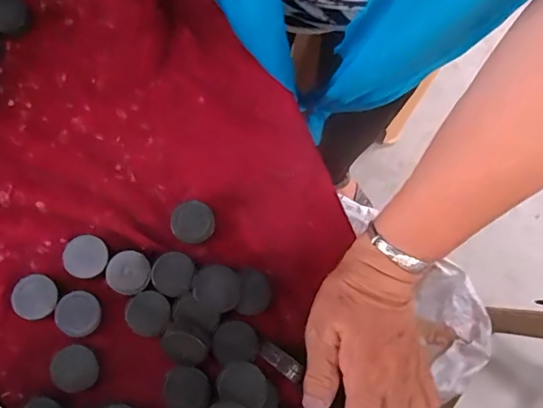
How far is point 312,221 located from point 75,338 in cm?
20.0

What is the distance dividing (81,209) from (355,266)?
0.209 meters

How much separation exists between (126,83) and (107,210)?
112 millimetres

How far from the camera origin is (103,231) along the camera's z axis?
33.5 centimetres

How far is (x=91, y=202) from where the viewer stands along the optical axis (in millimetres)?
342

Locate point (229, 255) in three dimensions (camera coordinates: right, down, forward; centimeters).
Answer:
(-3.3, 4.0, 34.4)

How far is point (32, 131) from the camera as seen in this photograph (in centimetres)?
35.2

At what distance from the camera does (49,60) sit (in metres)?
0.369

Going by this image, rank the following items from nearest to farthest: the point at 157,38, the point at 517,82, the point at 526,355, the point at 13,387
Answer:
the point at 517,82
the point at 13,387
the point at 157,38
the point at 526,355

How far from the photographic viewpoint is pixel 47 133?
35.4 centimetres

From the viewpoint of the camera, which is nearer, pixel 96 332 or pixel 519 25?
pixel 519 25

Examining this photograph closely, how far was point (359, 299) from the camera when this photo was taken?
31.1 cm

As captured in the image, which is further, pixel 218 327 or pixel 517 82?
pixel 218 327

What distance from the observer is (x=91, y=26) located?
0.385 m

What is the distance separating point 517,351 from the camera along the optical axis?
1181mm

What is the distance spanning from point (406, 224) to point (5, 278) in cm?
28.9

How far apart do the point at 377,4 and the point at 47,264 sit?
284mm

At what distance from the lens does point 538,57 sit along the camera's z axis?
0.256 m

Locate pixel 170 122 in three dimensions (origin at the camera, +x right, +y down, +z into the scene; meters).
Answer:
(-0.086, -0.068, 0.374)

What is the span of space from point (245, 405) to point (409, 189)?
0.584 feet

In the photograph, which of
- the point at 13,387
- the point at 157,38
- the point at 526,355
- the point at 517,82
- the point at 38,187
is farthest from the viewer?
the point at 526,355

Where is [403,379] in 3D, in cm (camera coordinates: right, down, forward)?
(8.3, 11.4, 30.1)

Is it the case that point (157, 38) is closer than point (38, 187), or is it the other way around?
point (38, 187)
